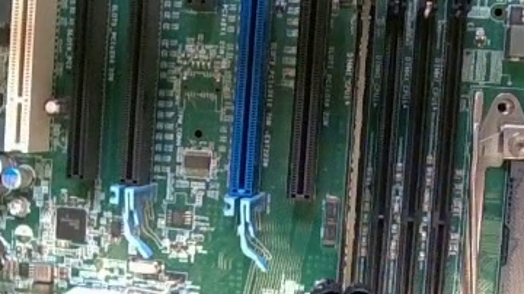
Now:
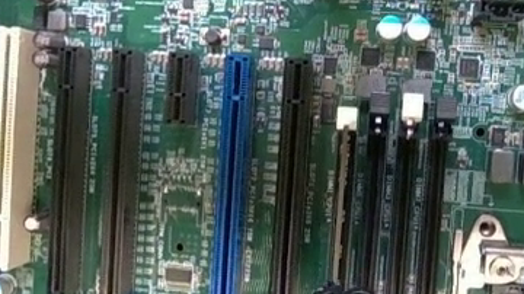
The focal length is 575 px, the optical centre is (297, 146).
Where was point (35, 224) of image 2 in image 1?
[55, 108]
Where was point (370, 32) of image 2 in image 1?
out of view
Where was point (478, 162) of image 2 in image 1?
[496, 41]
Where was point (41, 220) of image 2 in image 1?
[61, 105]
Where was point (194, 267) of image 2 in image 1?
[212, 153]
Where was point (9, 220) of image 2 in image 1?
[29, 103]
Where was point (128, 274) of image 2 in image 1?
[147, 161]
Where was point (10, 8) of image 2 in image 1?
out of view
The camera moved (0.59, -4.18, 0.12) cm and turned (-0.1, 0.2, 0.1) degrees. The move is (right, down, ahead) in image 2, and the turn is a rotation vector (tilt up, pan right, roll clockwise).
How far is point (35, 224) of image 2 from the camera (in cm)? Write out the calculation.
Same point in image 1: (55, 108)
Lens distortion: small
Corrected for the turn = (55, 108) rotated by (0.1, -0.2, -0.1) degrees = (53, 107)
Shift in y = 107 - 224 = -117 px
Pixels from centre = 107 - 146 = -39 px
Depth = (focal length * move down - pixels from centre * move ahead) / shift = (575 * (-4.18) - (-39) * 0.12) / (-117) = (-2403.5 - (-4.68)) / (-117) = -2398.82 / (-117) = 20.5 cm
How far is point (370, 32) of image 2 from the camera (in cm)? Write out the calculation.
Same point in image 1: out of view, so can't triangulate
Depth by eye: about 19.9 cm
